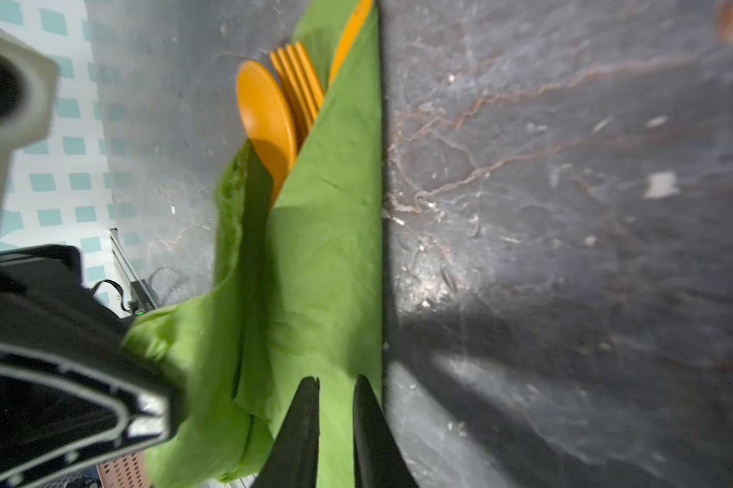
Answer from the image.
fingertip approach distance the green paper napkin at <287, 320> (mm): 28
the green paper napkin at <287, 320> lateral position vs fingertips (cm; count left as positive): +1.8
